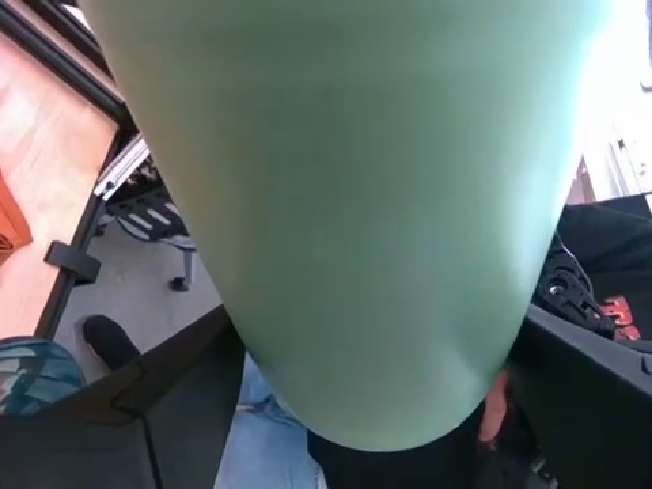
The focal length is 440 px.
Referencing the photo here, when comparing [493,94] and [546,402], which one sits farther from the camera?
[546,402]

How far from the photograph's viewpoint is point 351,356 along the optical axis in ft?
0.253

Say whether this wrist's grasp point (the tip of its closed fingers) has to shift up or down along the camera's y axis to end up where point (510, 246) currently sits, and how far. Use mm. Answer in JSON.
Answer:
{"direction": "up", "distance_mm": 20}

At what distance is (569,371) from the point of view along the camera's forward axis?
0.078 metres

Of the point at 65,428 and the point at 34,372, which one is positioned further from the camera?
the point at 34,372

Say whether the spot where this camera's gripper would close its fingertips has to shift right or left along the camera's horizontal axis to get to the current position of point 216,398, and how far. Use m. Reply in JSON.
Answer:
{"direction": "left", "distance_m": 0.034}

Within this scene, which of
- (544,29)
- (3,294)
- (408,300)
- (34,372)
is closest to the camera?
(544,29)

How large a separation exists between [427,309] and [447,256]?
11 mm

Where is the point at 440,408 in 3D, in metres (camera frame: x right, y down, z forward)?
(0.024, 0.034, 0.089)

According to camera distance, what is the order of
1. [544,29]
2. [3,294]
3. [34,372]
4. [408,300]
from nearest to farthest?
[544,29], [408,300], [34,372], [3,294]

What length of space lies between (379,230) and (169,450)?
0.152ft

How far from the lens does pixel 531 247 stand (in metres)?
0.070

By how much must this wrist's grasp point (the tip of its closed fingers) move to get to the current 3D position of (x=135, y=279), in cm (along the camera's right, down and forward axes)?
(-70.5, 10.6, 149.7)

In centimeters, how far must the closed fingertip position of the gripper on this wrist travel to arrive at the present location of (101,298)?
157.0

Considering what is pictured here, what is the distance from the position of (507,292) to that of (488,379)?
0.028 meters

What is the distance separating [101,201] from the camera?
20.78 inches

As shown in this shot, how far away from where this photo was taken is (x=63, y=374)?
0.303 m

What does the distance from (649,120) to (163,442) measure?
13.225ft

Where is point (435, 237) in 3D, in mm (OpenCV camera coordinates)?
(15, -1, 60)

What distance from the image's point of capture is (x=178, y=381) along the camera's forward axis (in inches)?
2.71

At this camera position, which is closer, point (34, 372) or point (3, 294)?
point (34, 372)

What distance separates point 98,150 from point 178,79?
568 mm

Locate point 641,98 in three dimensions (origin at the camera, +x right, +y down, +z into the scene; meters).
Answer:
(2.372, -1.097, 3.218)

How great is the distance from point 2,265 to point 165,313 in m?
1.359

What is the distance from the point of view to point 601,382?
0.230 ft

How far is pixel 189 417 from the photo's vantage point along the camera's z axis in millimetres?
73

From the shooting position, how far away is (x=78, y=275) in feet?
1.586
